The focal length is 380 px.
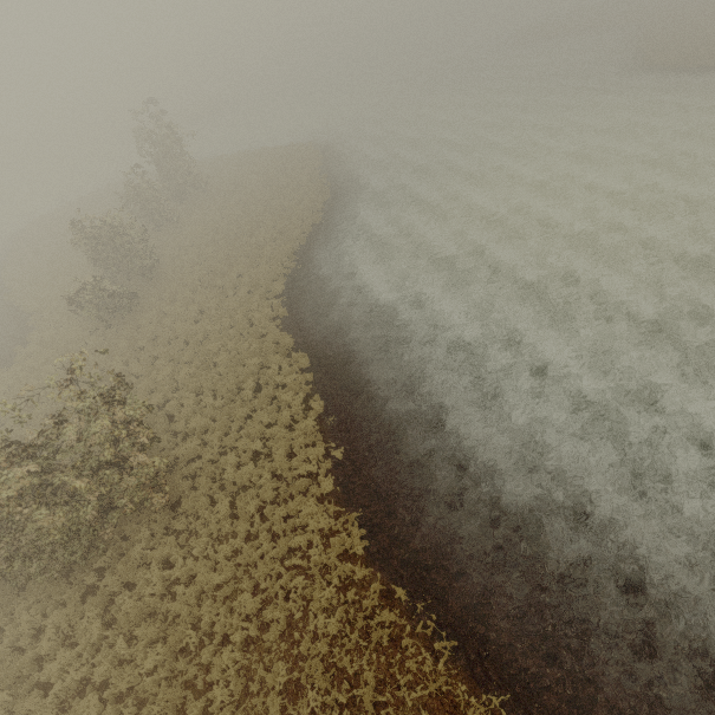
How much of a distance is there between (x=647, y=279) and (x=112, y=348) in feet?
88.4

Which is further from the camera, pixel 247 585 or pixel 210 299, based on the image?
pixel 210 299

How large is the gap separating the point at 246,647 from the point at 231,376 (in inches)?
391

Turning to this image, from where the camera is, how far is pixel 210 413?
1562 centimetres

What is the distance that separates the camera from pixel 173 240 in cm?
2927

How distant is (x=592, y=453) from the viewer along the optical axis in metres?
11.7

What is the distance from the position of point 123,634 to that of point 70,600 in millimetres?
2139

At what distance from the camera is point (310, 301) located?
20.4 m

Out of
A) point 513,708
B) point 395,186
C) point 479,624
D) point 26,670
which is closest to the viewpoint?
point 513,708

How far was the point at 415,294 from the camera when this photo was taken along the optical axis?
1917 centimetres

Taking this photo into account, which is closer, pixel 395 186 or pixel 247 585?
pixel 247 585

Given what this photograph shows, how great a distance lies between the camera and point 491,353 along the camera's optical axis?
50.6ft

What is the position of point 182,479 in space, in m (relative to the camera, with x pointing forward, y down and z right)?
(14.04, 4.48, -6.43)

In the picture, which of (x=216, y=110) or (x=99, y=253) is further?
(x=216, y=110)

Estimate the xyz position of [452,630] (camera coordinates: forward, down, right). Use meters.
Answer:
(9.27, 6.70, 2.33)

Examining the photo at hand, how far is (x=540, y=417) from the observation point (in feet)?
42.5

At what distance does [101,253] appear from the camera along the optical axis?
2392 centimetres

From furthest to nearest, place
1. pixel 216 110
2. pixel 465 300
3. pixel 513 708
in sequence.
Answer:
pixel 216 110 → pixel 465 300 → pixel 513 708

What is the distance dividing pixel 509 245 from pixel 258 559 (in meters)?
19.3
